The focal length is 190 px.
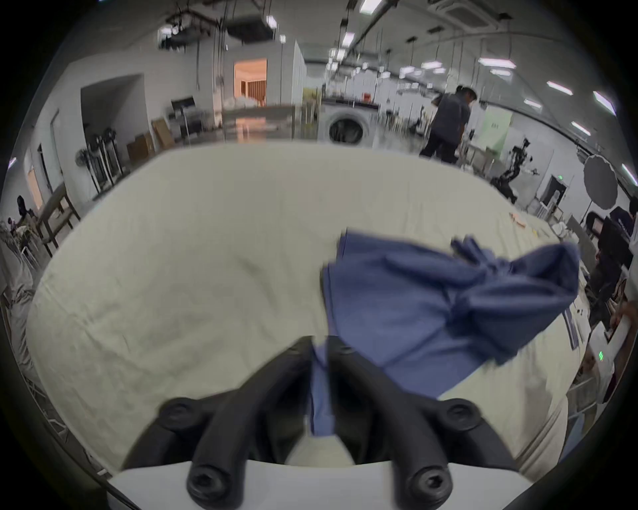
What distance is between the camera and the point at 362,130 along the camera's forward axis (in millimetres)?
1587

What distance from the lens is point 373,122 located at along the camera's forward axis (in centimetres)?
146.1

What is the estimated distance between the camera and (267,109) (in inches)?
52.31

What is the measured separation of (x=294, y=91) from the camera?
14.620 feet

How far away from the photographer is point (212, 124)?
422.3cm

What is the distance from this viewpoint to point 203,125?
408.5 centimetres

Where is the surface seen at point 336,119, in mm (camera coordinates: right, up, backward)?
(155, 1273, -1463)

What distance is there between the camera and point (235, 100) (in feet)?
14.133

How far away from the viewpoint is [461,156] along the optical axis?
341.7cm

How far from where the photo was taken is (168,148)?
3.183m
